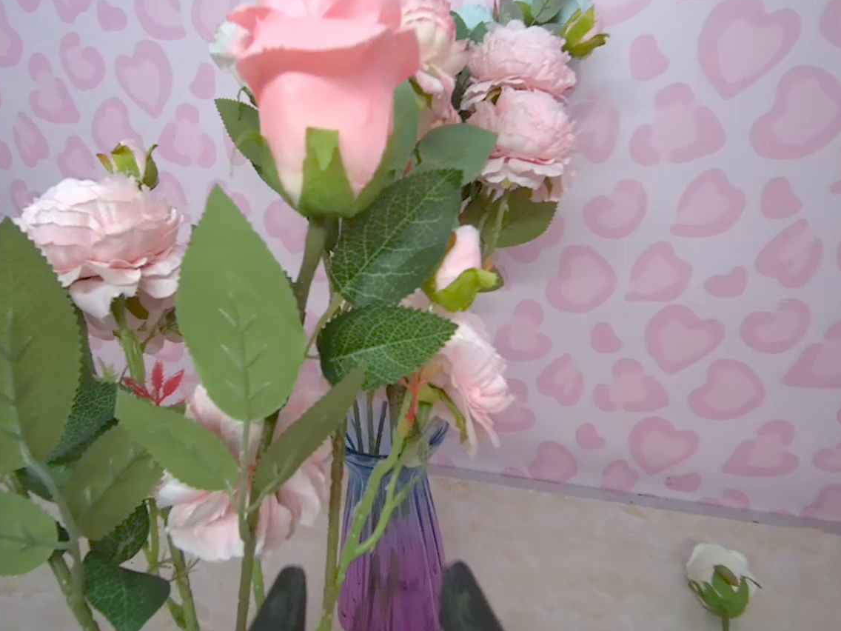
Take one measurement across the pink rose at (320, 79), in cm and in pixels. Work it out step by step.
Real size ≈ 4.6 cm
Edges: (260, 112), (414, 30)
Size in the image = √((414 − 260)² + (112 − 30)²) = 174 px
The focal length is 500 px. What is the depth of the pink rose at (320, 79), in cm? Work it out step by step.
Depth = focal length × real size / size in the image = 500 × 4.6 / 174 = 13.2 cm
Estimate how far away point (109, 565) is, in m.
0.180
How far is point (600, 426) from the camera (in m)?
0.593
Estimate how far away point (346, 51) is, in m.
0.120
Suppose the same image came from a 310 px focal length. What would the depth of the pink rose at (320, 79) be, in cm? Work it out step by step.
Depth = focal length × real size / size in the image = 310 × 4.6 / 174 = 8.2 cm
